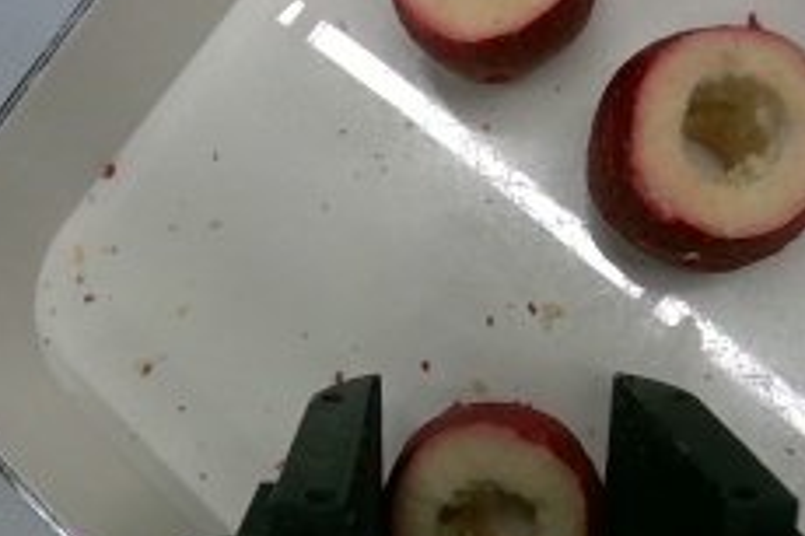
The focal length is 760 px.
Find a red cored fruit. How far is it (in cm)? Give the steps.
Location: (491, 530)
Endpoints: (390, 520), (600, 520)
Apparent size = 600 - 390 = 210 px
Actual size ~ 2.4 cm
Distance = focal length * actual size / apparent size = 760 * 2.4 / 210 = 8.7 cm
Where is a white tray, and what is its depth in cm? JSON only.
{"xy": [260, 215], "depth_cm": 12.6}
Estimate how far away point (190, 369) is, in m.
0.127
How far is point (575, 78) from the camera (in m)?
0.116
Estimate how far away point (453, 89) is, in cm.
12.0
